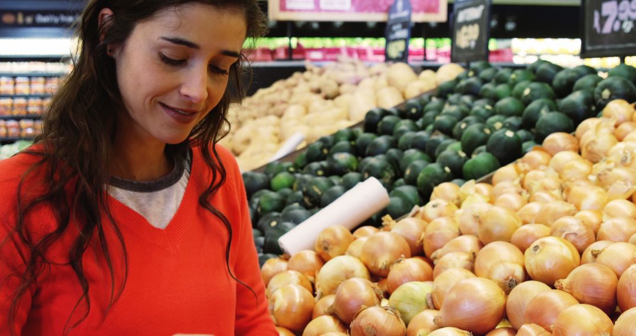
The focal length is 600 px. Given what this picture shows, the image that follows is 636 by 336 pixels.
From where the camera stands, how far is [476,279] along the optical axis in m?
1.62

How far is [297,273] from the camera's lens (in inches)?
90.1

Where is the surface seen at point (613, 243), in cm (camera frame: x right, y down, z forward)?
(80, 20, 164)

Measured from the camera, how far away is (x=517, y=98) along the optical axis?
3.77 metres

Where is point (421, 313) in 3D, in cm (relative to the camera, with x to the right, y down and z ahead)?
(30, 42, 172)

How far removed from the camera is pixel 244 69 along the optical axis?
155 centimetres

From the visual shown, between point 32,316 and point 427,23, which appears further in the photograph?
point 427,23

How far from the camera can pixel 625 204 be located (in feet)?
6.34

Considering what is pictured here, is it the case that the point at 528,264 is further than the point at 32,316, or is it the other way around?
the point at 528,264

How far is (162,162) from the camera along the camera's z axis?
4.57ft

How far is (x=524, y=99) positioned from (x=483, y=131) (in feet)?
1.83

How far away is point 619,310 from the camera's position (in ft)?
4.95

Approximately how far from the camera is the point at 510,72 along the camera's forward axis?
422 centimetres

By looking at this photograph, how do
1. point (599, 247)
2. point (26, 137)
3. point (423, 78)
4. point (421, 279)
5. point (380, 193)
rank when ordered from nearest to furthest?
point (599, 247) → point (421, 279) → point (380, 193) → point (423, 78) → point (26, 137)

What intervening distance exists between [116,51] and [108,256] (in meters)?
0.40

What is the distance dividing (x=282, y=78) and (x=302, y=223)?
5.40m

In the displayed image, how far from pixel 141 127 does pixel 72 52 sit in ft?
0.68

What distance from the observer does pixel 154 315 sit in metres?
1.22

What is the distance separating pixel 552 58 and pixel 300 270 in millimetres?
10759

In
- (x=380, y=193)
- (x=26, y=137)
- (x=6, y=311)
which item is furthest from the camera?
(x=26, y=137)

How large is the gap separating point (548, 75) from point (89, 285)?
134 inches

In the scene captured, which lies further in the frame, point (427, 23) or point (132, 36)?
point (427, 23)

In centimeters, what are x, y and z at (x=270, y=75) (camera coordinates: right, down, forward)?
(-62, -122, 793)
